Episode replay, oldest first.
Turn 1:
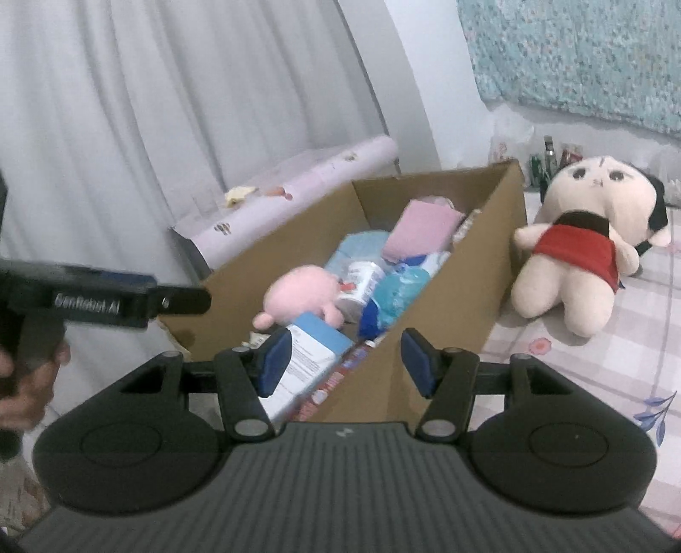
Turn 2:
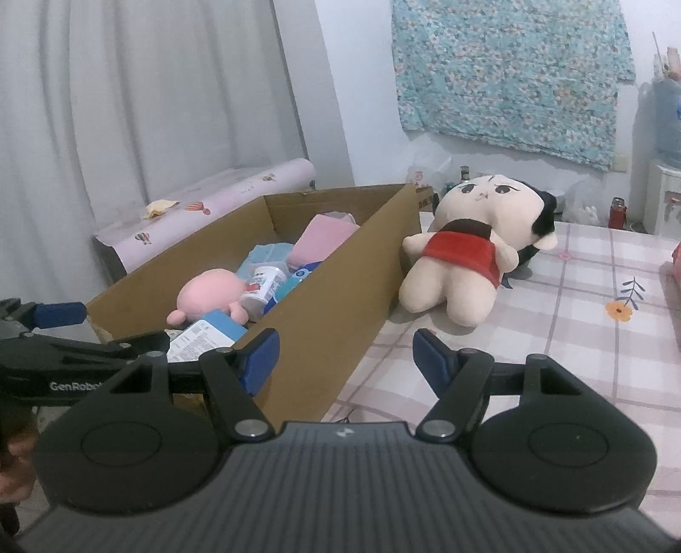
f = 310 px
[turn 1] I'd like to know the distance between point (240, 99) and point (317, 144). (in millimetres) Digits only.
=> 421
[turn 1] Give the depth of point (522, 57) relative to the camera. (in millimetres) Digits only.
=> 1094
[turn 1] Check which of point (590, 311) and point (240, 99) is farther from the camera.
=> point (240, 99)
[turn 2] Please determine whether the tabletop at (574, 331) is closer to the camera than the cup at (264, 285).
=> Yes
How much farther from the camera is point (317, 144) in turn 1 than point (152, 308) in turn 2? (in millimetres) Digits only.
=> 1055
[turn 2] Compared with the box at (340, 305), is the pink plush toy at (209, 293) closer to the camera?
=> No
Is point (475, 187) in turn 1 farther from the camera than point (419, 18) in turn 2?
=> No
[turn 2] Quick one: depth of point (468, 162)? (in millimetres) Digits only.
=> 1548
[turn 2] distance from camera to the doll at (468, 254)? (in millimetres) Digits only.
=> 266
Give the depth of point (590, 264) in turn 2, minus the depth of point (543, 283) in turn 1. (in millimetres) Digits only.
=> 66
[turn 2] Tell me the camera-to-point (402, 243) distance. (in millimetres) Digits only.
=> 333
